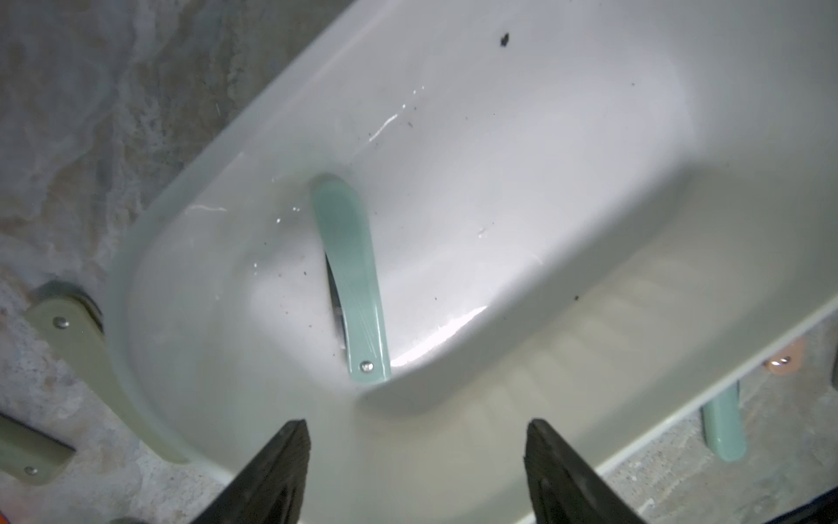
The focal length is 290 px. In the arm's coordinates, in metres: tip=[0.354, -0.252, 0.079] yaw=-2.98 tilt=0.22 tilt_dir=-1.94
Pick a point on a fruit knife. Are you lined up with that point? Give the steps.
Fruit knife: pixel (352, 276)
Going straight down, the gripper lands at: (399, 331)
Offset right in the picture: about -0.021 m
Offset up in the picture: about 0.036 m
Picture right, in the arm's axes = (cos(yaw), sin(yaw)) = (cos(-2.98), sin(-2.98)) = (-0.987, -0.161)
Picture up, in the arm's axes = (-sin(yaw), cos(yaw)) = (0.161, -0.987)
Move = offset right * picture right + offset up * picture up = -0.021 * (-0.987, -0.161) + 0.036 * (0.161, -0.987) = (0.027, -0.032) m
New position = tip + move = (0.354, -0.252) + (0.027, -0.032) = (0.381, -0.284) m
Length of the move = sqrt(0.027^2 + (-0.032)^2) = 0.042 m
Lined up (within 0.02 m)? 0.042 >= 0.02, so no
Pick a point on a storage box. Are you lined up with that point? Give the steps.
Storage box: pixel (544, 363)
Going straight down, the gripper lands at: (399, 331)
Offset right in the picture: about 0.082 m
Offset up in the picture: about -0.021 m
Picture right, in the arm's axes = (cos(yaw), sin(yaw)) = (cos(-2.98), sin(-2.98)) = (-0.987, -0.161)
Picture up, in the arm's axes = (-sin(yaw), cos(yaw)) = (0.161, -0.987)
Move = offset right * picture right + offset up * picture up = 0.082 * (-0.987, -0.161) + (-0.021) * (0.161, -0.987) = (-0.084, 0.008) m
New position = tip + move = (0.354, -0.252) + (-0.084, 0.008) = (0.270, -0.244) m
Length of the move = sqrt((-0.084)^2 + 0.008^2) = 0.084 m
Lined up (within 0.02 m)? 0.084 >= 0.02, so no
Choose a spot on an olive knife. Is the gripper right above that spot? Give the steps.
Olive knife: pixel (77, 346)
Going straight down, the gripper lands at: (399, 331)
Offset right in the picture: about -0.158 m
Offset up in the picture: about 0.001 m
Picture right, in the arm's axes = (cos(yaw), sin(yaw)) = (cos(-2.98), sin(-2.98)) = (-0.987, -0.161)
Picture up, in the arm's axes = (-sin(yaw), cos(yaw)) = (0.161, -0.987)
Move = offset right * picture right + offset up * picture up = -0.158 * (-0.987, -0.161) + 0.001 * (0.161, -0.987) = (0.156, 0.024) m
New position = tip + move = (0.354, -0.252) + (0.156, 0.024) = (0.510, -0.228) m
Length of the move = sqrt(0.156^2 + 0.024^2) = 0.158 m
Lined up (within 0.02 m)? 0.158 >= 0.02, so no
